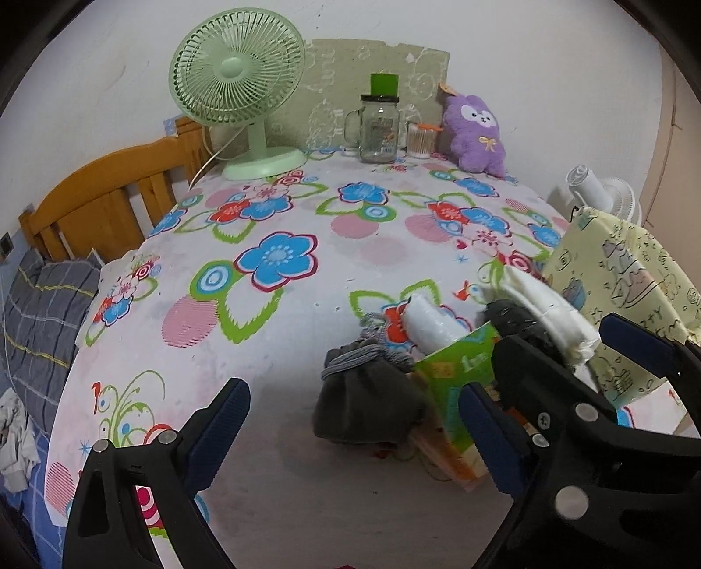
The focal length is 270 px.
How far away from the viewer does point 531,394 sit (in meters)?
0.068

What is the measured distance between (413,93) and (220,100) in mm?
435

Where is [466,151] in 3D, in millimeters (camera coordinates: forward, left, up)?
(465, -239, 327)

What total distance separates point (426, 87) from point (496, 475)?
0.706 m

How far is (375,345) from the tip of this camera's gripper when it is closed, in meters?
0.019

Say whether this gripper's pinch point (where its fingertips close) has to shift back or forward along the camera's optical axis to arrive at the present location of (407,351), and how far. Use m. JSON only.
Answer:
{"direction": "forward", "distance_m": 0.054}

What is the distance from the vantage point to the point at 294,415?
151mm

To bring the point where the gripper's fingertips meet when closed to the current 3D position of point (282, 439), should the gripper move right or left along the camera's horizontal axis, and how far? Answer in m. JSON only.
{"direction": "left", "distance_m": 0.041}

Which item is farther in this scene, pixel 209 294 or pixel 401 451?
pixel 209 294

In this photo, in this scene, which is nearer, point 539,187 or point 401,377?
point 401,377

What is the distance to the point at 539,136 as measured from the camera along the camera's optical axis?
53.2cm

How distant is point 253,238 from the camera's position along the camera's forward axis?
0.283m

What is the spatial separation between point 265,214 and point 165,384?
243mm

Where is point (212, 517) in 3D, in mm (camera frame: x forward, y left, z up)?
(101, 79, -119)

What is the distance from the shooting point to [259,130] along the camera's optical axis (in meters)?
0.411

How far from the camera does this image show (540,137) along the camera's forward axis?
0.533 m

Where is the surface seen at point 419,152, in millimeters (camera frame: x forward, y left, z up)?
(522, -148, 344)

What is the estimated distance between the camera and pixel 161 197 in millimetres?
537

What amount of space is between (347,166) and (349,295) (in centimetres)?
34.9

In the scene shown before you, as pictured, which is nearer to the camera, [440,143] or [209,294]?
[209,294]

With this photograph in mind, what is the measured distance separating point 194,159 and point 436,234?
0.570 metres

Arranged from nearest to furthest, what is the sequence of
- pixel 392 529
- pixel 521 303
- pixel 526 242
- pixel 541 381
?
1. pixel 541 381
2. pixel 392 529
3. pixel 521 303
4. pixel 526 242

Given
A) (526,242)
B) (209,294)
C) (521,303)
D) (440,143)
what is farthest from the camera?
(440,143)

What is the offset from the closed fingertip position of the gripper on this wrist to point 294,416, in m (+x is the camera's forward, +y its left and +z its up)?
(0.020, 0.035, -0.032)

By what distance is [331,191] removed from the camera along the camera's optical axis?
372 millimetres

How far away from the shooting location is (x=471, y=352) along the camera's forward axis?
0.432ft

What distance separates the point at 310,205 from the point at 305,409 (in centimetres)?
26.9
